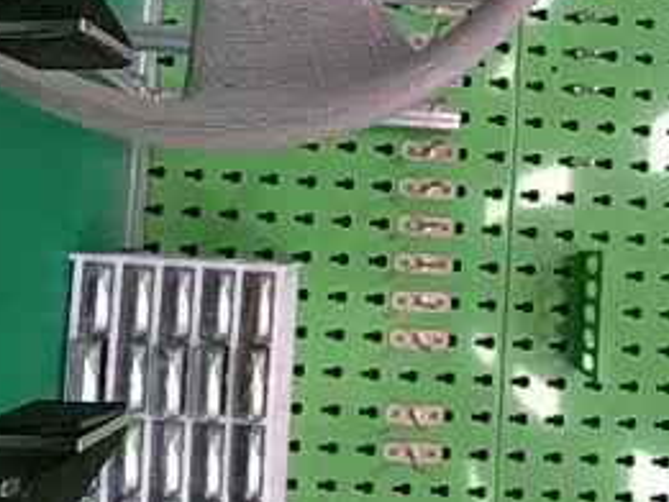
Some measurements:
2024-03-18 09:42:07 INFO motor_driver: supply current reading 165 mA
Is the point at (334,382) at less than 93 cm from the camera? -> yes
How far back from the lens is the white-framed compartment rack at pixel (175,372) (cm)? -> 58.3 cm
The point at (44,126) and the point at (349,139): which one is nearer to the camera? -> the point at (44,126)
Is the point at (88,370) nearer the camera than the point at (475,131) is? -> yes
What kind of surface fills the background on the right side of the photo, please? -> It is a green pegboard panel with rows of dark keyhole-shaped holes.
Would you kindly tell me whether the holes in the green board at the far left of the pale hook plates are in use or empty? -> The holes just to the left of the column of pale plates look empty.
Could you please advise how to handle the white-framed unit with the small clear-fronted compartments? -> Keep it level and hold it by its outer frame so that the small compartments don't slide out or spill.
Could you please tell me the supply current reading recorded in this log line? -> The recorded supply current reading is 165 mA.
